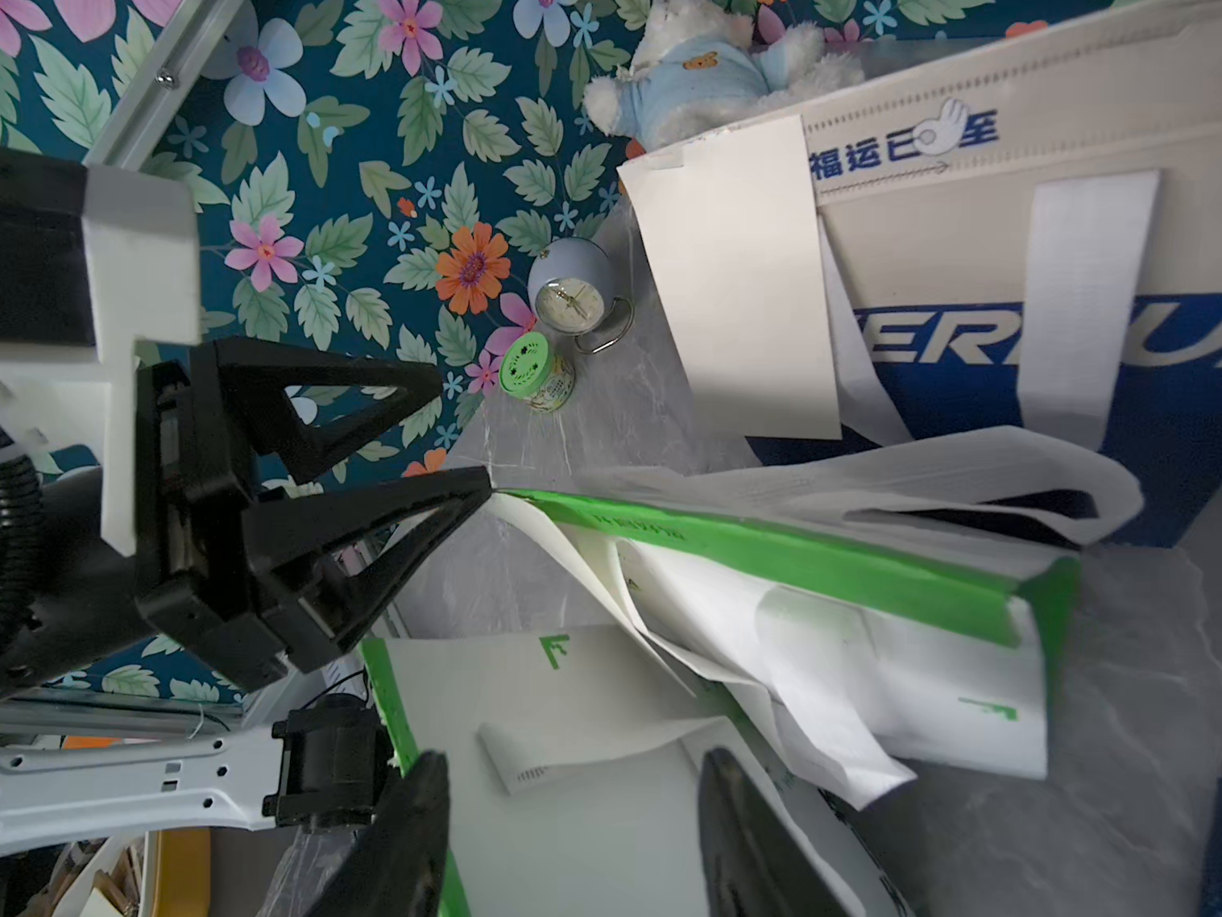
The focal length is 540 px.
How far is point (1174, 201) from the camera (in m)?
0.145
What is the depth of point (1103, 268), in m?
0.158
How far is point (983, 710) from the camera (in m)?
0.146
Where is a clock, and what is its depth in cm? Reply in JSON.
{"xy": [577, 304], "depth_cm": 53.0}
